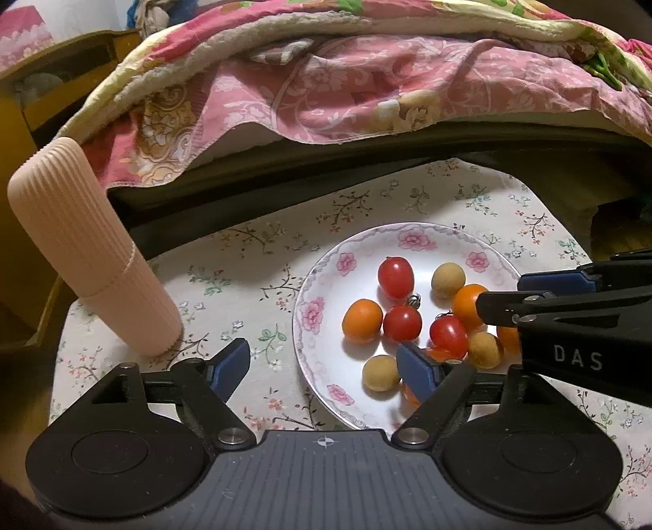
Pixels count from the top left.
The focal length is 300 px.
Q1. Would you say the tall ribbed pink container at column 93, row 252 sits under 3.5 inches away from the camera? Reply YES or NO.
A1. NO

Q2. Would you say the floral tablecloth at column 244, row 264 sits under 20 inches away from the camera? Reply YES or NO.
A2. YES

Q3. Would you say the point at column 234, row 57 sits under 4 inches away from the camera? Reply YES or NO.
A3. NO

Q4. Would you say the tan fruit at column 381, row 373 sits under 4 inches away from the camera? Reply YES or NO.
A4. NO

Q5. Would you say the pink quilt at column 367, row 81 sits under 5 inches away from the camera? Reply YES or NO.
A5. NO

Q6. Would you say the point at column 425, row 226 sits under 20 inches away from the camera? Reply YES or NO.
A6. YES

